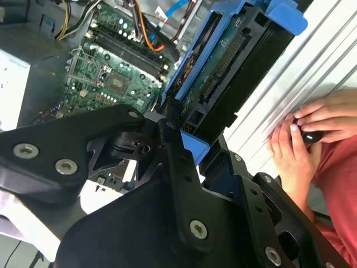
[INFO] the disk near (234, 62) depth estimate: 11.2 centimetres
